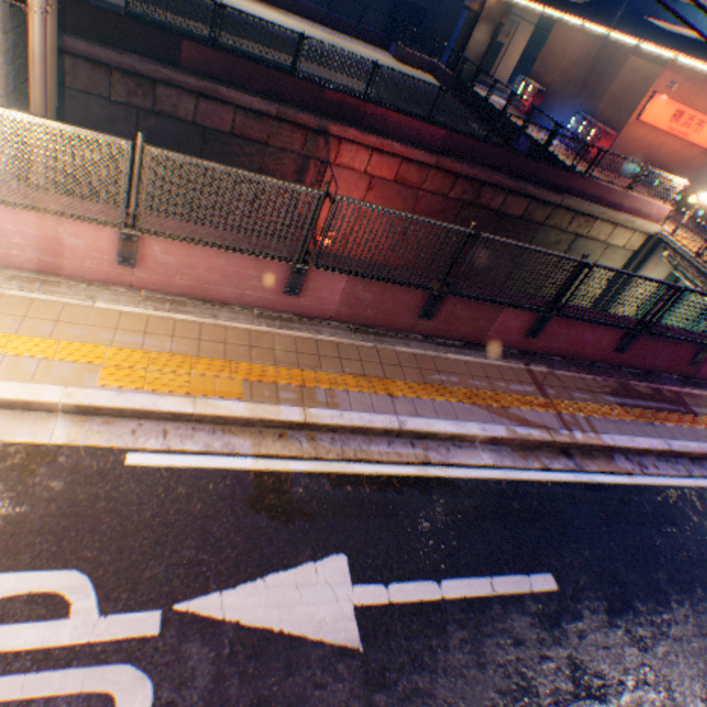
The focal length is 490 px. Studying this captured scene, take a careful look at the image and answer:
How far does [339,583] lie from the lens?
5275mm

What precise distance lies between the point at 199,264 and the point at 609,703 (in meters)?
7.07

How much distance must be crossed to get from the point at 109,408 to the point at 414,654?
161 inches

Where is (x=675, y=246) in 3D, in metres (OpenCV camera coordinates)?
(14.27, -4.79, 20.77)

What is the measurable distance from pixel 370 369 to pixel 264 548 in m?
3.14

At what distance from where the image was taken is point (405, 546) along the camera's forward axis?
5842 millimetres

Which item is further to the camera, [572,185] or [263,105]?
[572,185]

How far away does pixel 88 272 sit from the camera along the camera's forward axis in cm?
667

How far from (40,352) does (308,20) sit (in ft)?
114

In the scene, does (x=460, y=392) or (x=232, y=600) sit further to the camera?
(x=460, y=392)

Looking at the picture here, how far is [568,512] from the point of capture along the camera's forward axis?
23.5 ft

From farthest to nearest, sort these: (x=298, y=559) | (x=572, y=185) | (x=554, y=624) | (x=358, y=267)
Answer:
(x=572, y=185)
(x=358, y=267)
(x=554, y=624)
(x=298, y=559)

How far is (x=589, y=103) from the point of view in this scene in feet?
95.4

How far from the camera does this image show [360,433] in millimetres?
6783

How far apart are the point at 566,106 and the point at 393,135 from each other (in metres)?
21.1

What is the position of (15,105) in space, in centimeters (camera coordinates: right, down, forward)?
(-481, -356, 674)

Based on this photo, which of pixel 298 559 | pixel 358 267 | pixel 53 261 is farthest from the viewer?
pixel 358 267

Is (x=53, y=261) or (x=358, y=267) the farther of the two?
(x=358, y=267)

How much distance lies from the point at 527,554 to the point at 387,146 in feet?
46.8

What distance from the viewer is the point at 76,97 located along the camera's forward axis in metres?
14.1

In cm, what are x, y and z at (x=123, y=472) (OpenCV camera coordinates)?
(-241, 122, 531)

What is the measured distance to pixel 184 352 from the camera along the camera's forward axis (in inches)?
256

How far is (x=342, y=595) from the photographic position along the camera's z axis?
520 cm
